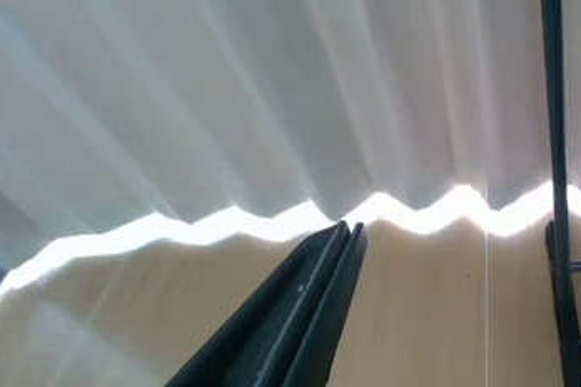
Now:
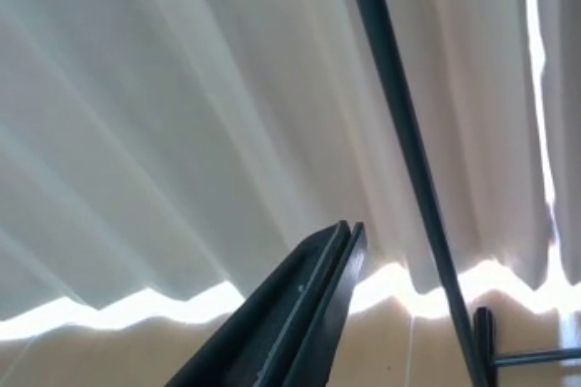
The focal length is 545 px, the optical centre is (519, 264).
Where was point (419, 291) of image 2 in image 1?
[493, 207]
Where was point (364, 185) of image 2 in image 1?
[453, 100]
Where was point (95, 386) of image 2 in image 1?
[195, 293]
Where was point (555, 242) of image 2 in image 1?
out of view
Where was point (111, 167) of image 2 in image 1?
[222, 79]
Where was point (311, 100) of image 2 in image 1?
[418, 13]
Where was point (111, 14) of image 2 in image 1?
out of view
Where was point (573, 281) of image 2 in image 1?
out of view
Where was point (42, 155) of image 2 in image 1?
[162, 67]
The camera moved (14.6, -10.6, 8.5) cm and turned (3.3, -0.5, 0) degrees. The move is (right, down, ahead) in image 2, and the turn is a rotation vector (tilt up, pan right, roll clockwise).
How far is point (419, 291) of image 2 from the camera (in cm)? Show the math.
In image 1: (493, 207)
Lens distortion: small
Corrected for the turn = (493, 207) rotated by (-3.3, 0.5, 0) degrees = (498, 239)
Shift in x = 498 - 419 = 79 px
Pixels from centre = 498 - 519 = -21 px
Depth = (focal length * move right - pixels from centre * move ahead) / shift = (545 * 14.6 - (-21) * 8.5) / 79 = (7957 - (-178.5)) / 79 = 8135.5 / 79 = 103.0 cm
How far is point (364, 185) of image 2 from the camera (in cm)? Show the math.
In image 1: (453, 100)
Lens distortion: small
Corrected for the turn = (453, 100) rotated by (-3.3, 0.5, 0) degrees = (459, 134)
Shift in x = 459 - 364 = 95 px
Pixels from centre = 459 - 519 = -60 px
Depth = (focal length * move right - pixels from centre * move ahead) / shift = (545 * 14.6 - (-60) * 8.5) / 95 = (7957 - (-510)) / 95 = 8467 / 95 = 89.1 cm
